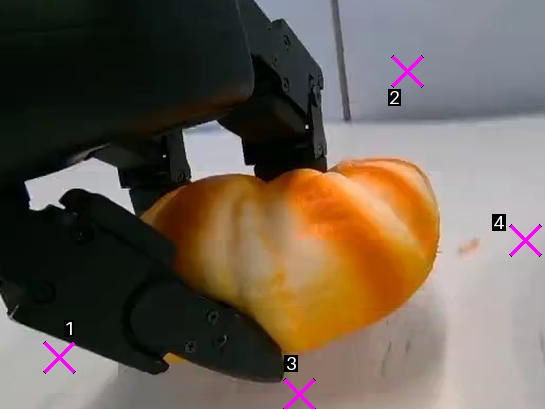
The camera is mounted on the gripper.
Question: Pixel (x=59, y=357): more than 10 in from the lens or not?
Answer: no

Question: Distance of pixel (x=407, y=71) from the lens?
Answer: roughly 14.3 in

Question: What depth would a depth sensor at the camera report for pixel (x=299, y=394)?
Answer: roughly 6.0 in

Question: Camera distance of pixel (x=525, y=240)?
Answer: roughly 8.1 in

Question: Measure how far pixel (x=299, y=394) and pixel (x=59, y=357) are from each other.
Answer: roughly 4.6 in

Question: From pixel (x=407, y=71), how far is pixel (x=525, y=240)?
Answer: roughly 8.1 in

